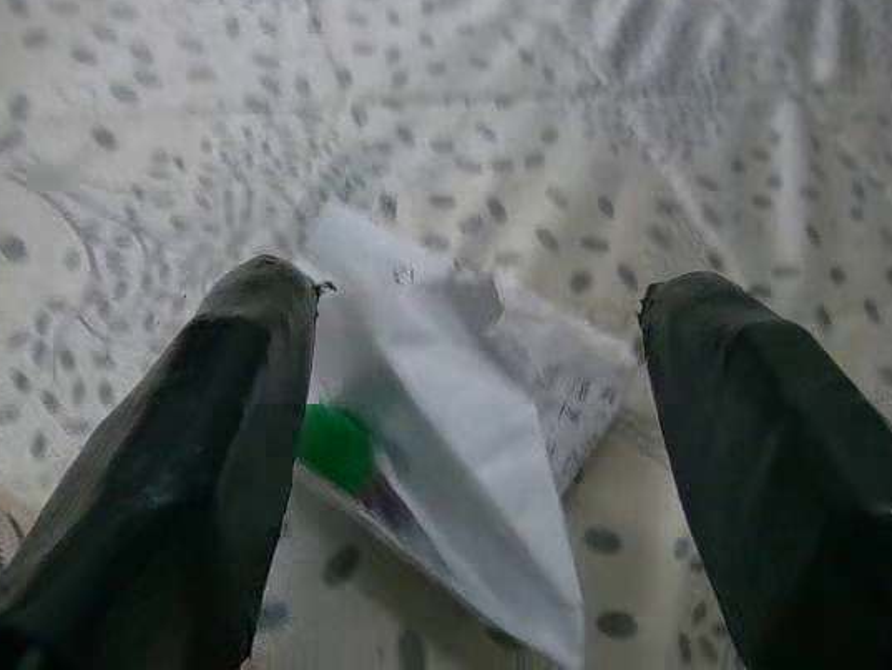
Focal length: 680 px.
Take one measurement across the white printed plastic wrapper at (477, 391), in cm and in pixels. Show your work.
True size ≈ 5.9 cm
Endpoints: (391, 547), (532, 294)
Size in pixels = √((532 − 391)² + (547 − 294)²) = 290 px
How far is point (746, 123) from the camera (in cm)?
25.7
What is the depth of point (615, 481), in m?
0.156
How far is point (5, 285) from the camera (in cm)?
15.1
